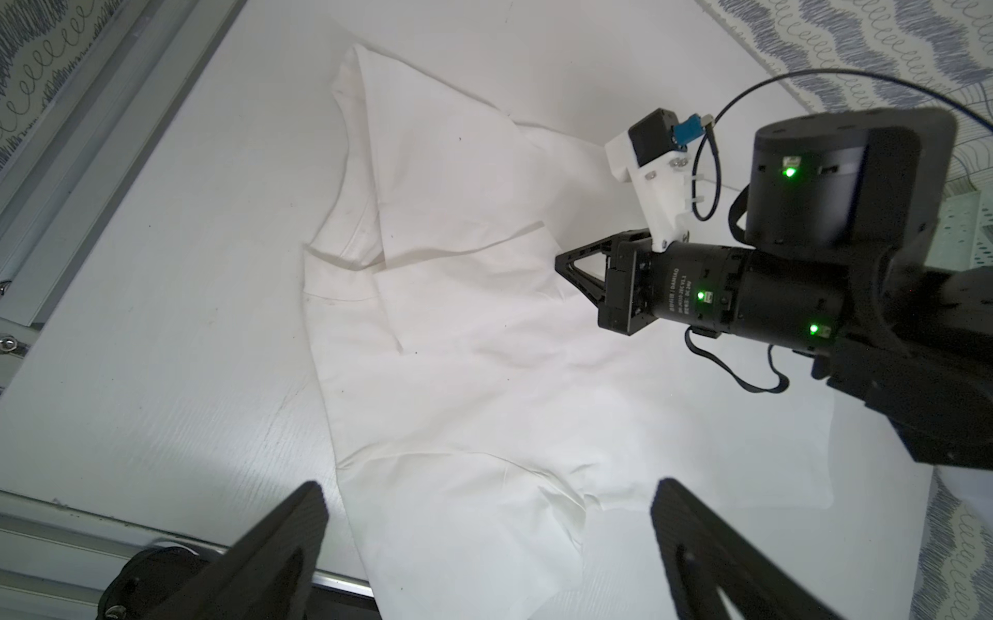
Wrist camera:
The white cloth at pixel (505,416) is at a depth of 33.9 cm.
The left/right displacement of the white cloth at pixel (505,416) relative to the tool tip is 1.5 cm to the right.
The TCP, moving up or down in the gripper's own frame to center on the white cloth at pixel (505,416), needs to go 15.8 cm down.
